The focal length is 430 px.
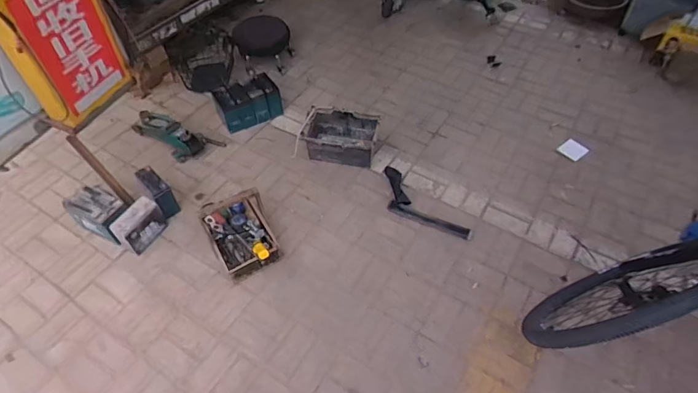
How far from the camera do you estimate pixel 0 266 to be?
164.9 cm

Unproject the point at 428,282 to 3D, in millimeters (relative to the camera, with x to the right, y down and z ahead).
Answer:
(295, 320, 1595)

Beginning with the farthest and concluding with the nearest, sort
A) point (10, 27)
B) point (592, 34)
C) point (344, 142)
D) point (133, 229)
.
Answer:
point (592, 34), point (344, 142), point (133, 229), point (10, 27)

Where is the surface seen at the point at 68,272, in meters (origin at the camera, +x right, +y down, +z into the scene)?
(-1.061, 0.289, 1.629)

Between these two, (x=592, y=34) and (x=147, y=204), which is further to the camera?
(x=592, y=34)

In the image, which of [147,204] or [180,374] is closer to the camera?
[180,374]

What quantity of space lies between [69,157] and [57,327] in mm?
804

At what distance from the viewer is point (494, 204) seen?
1752mm

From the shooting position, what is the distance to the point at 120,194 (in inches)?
68.76

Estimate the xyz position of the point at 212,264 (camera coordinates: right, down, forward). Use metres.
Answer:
(-0.524, 0.263, 1.653)

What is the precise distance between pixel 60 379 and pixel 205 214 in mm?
689

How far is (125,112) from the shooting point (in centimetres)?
214.0

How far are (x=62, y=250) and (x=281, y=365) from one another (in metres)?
1.002

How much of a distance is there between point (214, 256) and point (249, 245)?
0.447 ft

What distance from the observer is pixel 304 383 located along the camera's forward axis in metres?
1.418

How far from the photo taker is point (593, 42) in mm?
1982

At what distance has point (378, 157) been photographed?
6.256 ft

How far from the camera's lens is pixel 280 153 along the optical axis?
6.434 ft

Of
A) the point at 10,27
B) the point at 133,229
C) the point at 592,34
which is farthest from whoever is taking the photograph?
the point at 592,34

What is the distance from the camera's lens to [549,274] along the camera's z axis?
163.9 cm

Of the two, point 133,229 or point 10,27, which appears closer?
point 10,27

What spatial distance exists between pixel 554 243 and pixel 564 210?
16.0 cm

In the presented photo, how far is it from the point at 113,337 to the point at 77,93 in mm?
899
